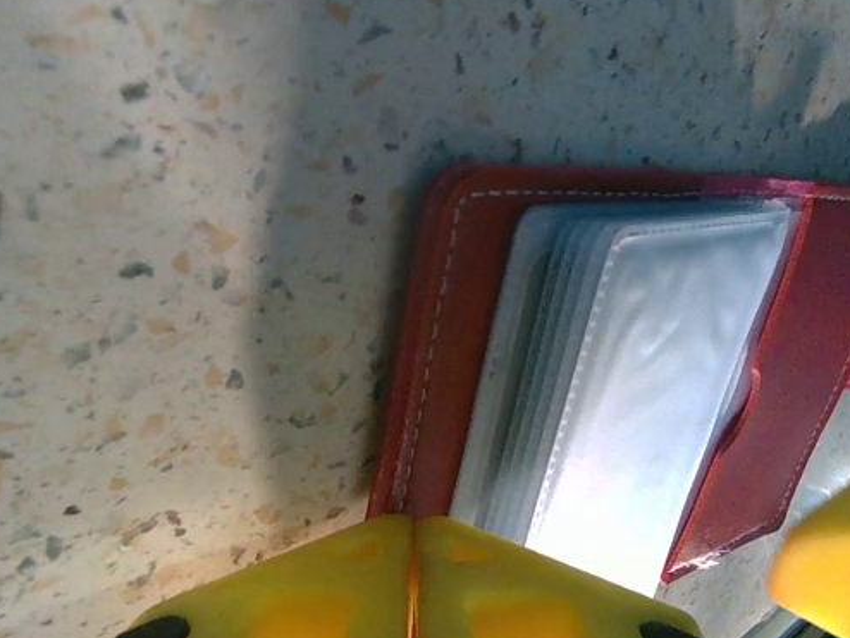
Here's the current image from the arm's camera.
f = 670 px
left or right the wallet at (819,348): right
